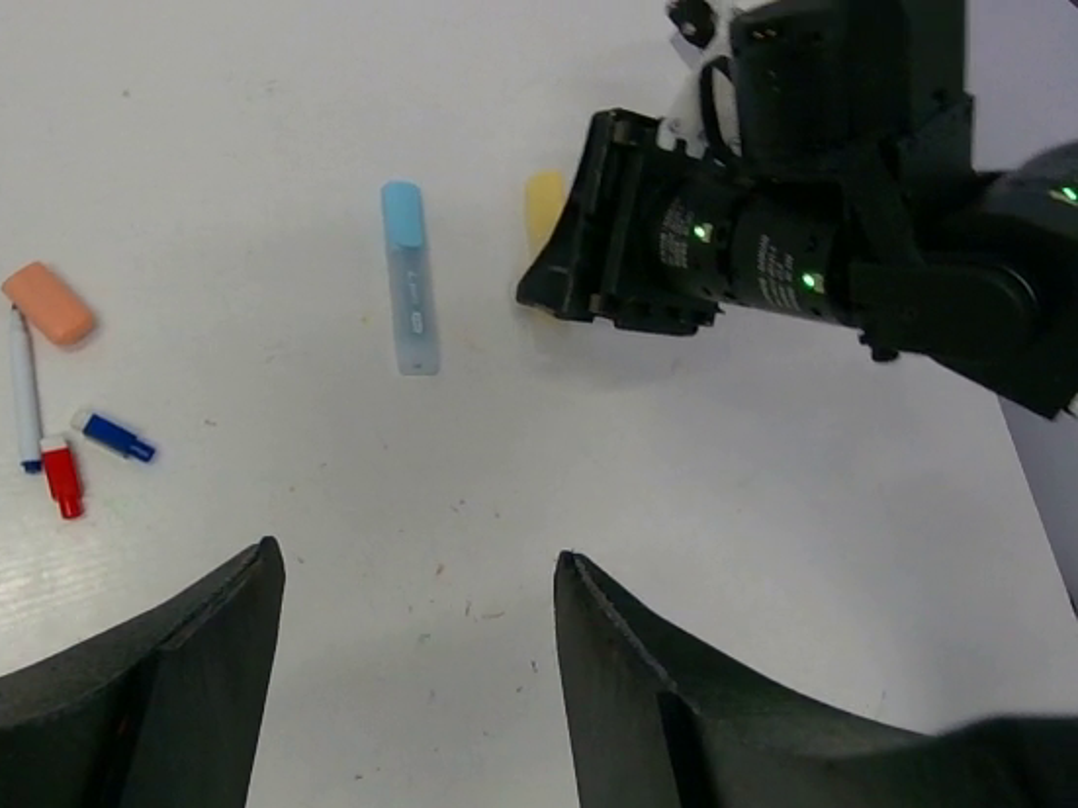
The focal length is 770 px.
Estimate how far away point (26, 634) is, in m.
0.36
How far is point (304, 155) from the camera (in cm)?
45.4
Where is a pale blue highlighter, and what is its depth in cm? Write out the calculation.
Position in the image: (402, 196)
Endpoints: (401, 183), (420, 374)
Apparent size = √((420 − 401)² + (374 − 183)²) = 192 px
Actual size ≈ 11.6 cm
Distance from the camera = focal length × actual size / apparent size = 770 × 11.6 / 192 = 46.5 cm
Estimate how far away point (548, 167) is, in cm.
51.1
